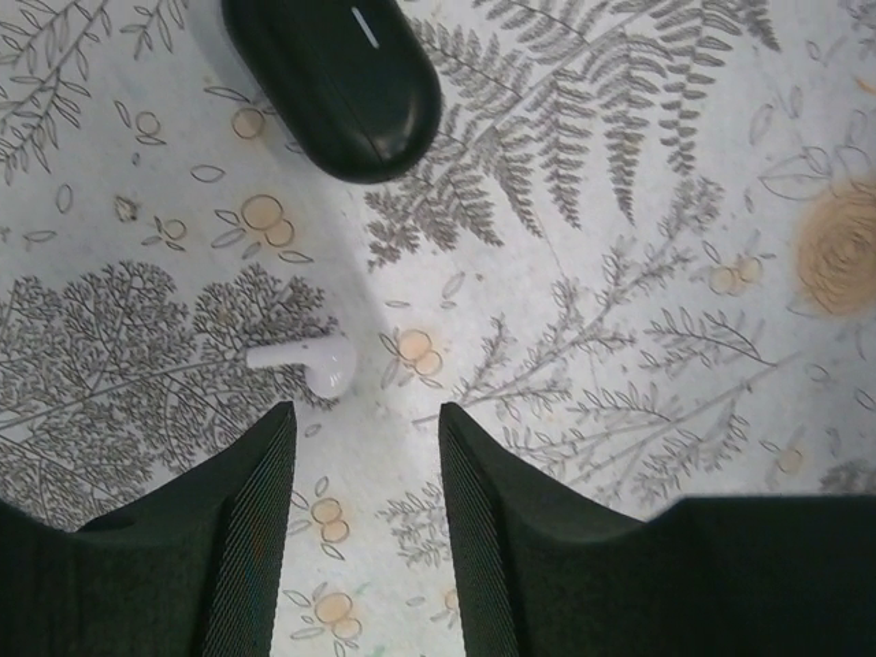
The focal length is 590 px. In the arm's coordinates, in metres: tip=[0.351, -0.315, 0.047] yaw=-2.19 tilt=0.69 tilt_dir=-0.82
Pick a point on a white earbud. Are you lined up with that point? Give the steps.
White earbud: pixel (326, 355)
Spot straight below the gripper: (358, 382)
Offset right in the image: about -0.009 m
Offset up in the image: about 0.009 m
Image right, in the arm's axes = (cos(yaw), sin(yaw)) = (cos(-2.19), sin(-2.19)) = (-0.580, -0.814)
Image up, in the arm's axes = (-sin(yaw), cos(yaw)) = (0.814, -0.580)
Move = offset right * image right + offset up * image up = -0.009 * (-0.580, -0.814) + 0.009 * (0.814, -0.580) = (0.013, 0.002) m
New position = tip + move = (0.351, -0.315) + (0.013, 0.002) = (0.364, -0.313) m
Distance to move = sqrt(0.013^2 + 0.002^2) = 0.013 m
Lined up (within 0.02 m)? 0.013 < 0.02, so yes
